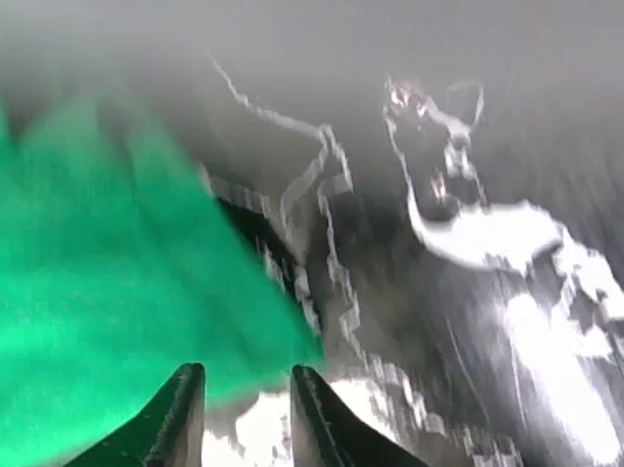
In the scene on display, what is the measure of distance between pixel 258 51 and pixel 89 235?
5.4cm

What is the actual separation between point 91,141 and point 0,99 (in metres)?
0.019

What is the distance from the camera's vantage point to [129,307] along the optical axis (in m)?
0.149

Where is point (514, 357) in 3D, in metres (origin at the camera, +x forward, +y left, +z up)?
(0.168, -0.052, -0.032)

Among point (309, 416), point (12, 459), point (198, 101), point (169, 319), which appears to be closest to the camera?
point (309, 416)

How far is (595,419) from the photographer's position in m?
0.182

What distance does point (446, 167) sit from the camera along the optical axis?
0.455ft

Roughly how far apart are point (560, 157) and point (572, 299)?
3.9 centimetres

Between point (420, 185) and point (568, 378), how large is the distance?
0.240ft

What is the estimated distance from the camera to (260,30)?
12.3cm

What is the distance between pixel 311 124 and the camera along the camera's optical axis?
133 millimetres

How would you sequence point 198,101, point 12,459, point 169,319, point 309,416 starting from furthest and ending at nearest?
point 12,459 > point 169,319 > point 198,101 > point 309,416

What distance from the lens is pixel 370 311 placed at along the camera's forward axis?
15.9cm

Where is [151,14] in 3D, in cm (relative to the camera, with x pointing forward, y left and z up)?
(12.0, 3.0, 4.0)

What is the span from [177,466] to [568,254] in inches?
4.00

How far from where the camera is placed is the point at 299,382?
131 millimetres

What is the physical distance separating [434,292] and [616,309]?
44 mm

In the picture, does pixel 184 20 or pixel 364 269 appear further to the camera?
pixel 364 269

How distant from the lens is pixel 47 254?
0.143 m

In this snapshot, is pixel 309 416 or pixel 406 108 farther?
pixel 406 108

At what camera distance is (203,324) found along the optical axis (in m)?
0.152

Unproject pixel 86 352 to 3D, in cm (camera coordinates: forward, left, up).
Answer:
(15.7, 5.7, -3.0)

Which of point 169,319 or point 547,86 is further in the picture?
point 169,319
